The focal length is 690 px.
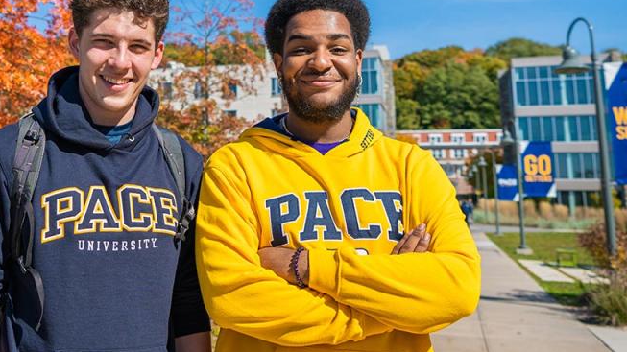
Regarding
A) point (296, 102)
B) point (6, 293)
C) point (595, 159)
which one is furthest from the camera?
point (595, 159)

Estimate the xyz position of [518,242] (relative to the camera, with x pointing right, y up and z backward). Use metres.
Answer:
(6.84, -2.28, -27.33)

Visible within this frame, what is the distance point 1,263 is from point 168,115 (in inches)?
362

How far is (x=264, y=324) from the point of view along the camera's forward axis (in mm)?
1631

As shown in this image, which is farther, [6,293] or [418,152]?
[418,152]

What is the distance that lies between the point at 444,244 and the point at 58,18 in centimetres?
534

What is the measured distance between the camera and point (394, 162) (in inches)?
78.6

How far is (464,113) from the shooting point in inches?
3142

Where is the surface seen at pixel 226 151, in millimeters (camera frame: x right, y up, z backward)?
(-251, 71, -1941)

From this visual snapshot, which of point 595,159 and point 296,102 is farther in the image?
point 595,159

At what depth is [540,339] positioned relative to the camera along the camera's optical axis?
848cm

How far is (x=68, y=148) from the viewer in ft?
5.52

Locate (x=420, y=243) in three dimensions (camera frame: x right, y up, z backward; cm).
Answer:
(24, -16, -182)

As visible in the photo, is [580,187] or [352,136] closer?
[352,136]

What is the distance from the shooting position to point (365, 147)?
2.00 meters

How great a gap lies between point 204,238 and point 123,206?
8.7 inches

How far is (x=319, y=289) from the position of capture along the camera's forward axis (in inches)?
66.3

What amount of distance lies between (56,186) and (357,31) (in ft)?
3.10

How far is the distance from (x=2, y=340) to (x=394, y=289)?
3.05ft

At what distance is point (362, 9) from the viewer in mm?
2003

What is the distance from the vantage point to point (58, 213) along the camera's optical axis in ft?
5.18

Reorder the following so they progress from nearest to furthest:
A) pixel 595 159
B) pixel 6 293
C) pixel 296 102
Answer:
1. pixel 6 293
2. pixel 296 102
3. pixel 595 159

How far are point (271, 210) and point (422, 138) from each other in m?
58.6
